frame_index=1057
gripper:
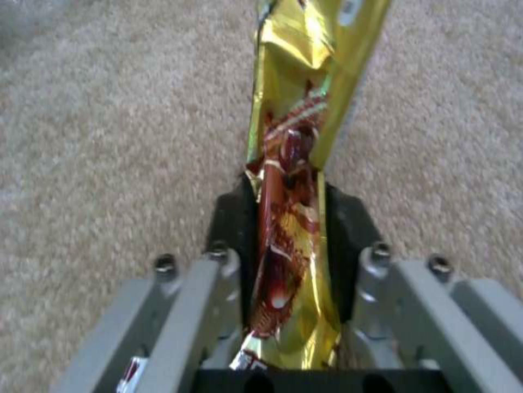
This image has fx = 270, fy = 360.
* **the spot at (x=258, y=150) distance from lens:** 11.3 centimeters
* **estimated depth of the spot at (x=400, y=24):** 18.5 centimeters
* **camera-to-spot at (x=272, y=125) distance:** 11.2 centimeters
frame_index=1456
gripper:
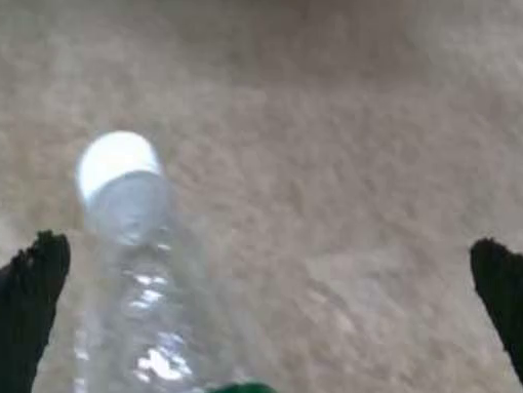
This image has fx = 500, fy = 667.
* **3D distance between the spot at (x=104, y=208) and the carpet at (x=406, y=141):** 20.8 centimeters
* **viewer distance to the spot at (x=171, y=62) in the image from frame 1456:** 29.2 centimeters
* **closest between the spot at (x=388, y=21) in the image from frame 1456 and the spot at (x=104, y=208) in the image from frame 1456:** the spot at (x=104, y=208) in the image from frame 1456
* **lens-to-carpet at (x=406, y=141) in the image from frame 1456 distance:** 32.1 centimeters
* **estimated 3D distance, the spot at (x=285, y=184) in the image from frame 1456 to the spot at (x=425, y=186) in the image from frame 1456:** 9.1 centimeters
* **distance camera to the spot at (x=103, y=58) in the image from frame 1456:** 27.5 centimeters
